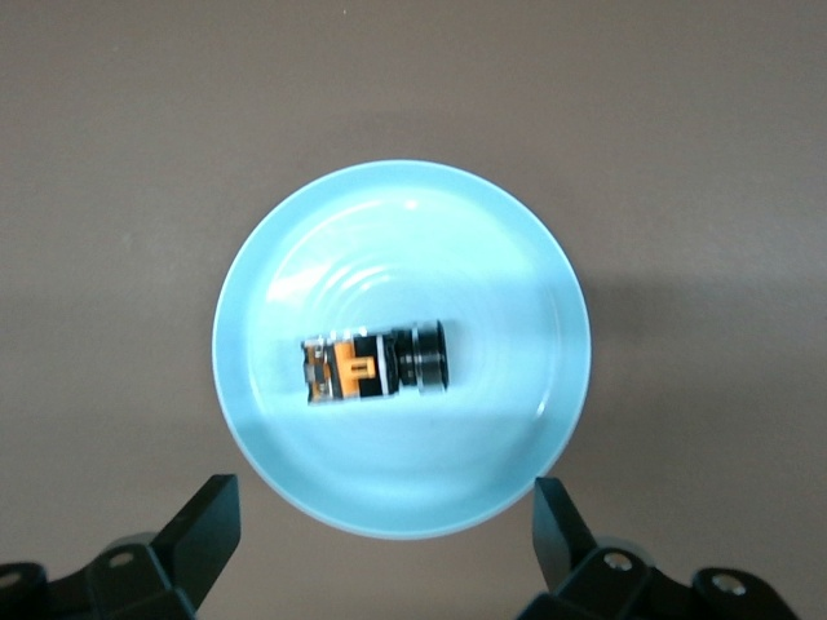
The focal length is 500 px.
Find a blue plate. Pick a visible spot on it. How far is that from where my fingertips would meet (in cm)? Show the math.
Where the fingertips would meet: at (386, 504), depth: about 16.4 cm
Blue plate: at (383, 244), depth: about 25.6 cm
Ahead = object depth - fingertip depth = 25.6 - 16.4 = 9.2 cm
Right of the fingertips: about -0.7 cm
Down from the fingertips: about -9.8 cm
Total distance = sqrt(ahead^2 + right^2 + down^2) = sqrt(9.2^2 + (-0.7)^2 + (-9.8)^2) = 13.5 cm
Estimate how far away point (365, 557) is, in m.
0.269
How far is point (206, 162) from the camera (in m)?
0.263
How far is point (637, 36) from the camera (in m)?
0.252
